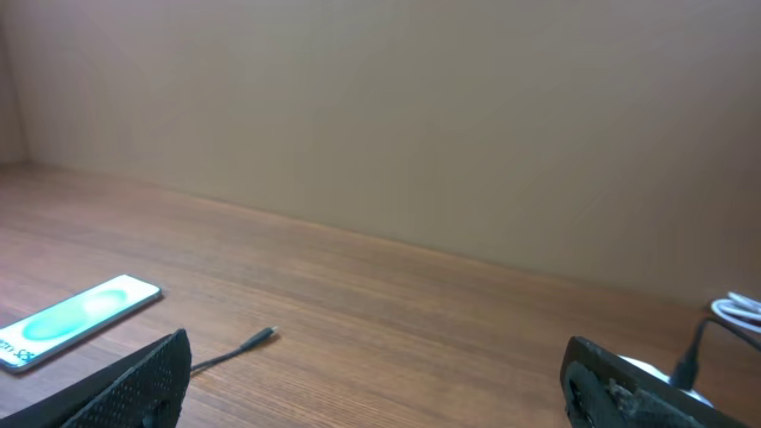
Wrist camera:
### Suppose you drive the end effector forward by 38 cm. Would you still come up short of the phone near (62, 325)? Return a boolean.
False

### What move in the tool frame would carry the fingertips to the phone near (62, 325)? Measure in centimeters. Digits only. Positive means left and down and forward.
(30.9, 18.3, 22.0)

